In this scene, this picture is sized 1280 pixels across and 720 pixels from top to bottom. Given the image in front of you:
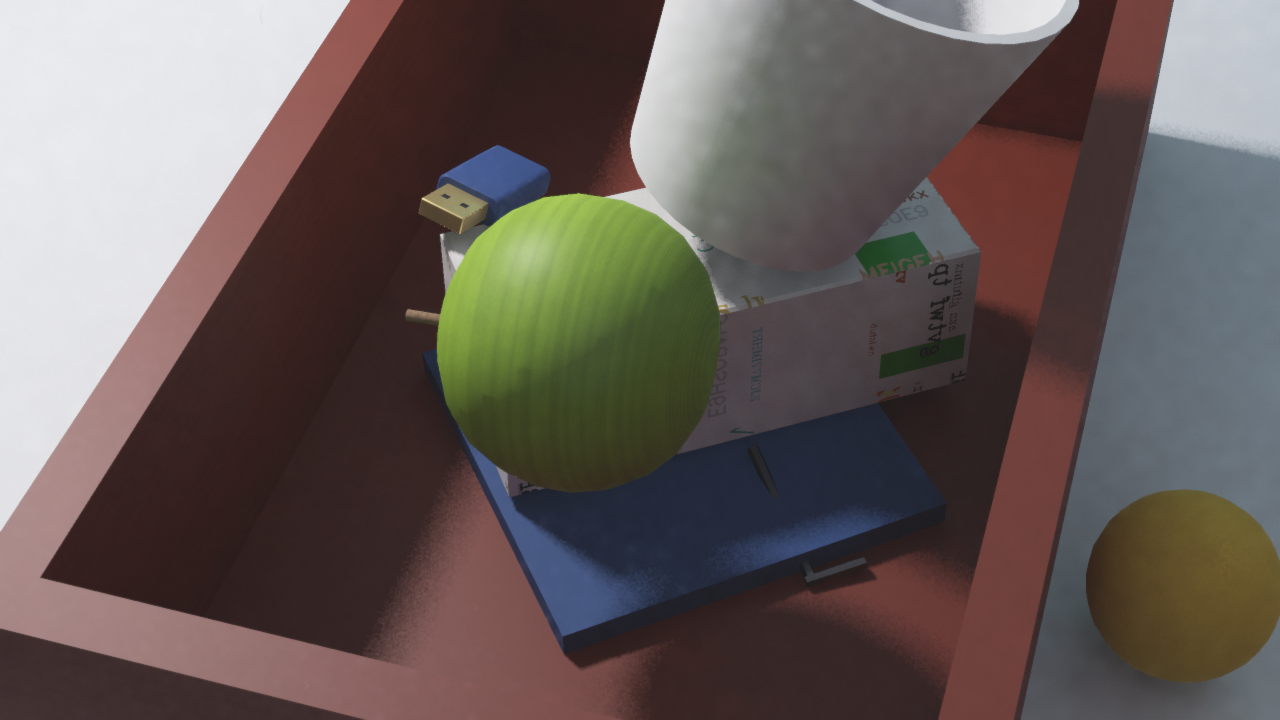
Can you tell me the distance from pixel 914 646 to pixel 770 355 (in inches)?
2.99

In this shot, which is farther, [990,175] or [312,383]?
[990,175]

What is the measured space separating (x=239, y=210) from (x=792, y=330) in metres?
0.13

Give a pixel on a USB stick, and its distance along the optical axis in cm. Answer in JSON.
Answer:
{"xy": [485, 190], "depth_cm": 51.9}

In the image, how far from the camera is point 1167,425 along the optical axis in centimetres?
54.4

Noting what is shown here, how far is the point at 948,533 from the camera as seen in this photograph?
20.33 inches

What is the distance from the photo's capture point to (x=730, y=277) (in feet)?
1.66

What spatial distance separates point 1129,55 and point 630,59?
0.17 meters

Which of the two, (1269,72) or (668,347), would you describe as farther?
(1269,72)

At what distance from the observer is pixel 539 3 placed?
0.64 metres

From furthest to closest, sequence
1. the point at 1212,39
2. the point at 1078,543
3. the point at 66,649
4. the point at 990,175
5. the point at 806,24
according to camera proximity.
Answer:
the point at 1212,39 → the point at 990,175 → the point at 1078,543 → the point at 806,24 → the point at 66,649

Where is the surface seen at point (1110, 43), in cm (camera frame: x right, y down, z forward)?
(11.6, -7.8, 53.1)

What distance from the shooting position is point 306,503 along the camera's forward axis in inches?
20.73

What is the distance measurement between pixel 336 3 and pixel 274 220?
19.5 centimetres

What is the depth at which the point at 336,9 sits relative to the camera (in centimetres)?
67.2

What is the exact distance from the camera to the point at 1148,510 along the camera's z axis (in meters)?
0.47

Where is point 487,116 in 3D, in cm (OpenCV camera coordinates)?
(-4.4, -7.1, 62.9)

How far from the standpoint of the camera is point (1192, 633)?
462 millimetres
